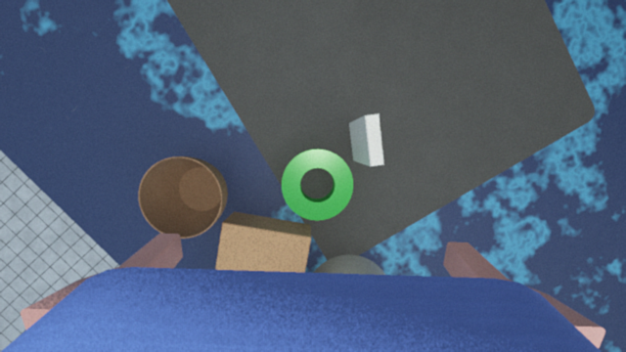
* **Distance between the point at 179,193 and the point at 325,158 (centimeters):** 14.4
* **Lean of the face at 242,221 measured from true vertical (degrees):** 1
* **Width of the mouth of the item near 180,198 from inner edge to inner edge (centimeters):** 6.5
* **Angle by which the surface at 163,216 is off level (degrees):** 81
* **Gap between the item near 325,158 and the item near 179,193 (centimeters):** 4.8
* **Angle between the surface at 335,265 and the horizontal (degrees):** 89
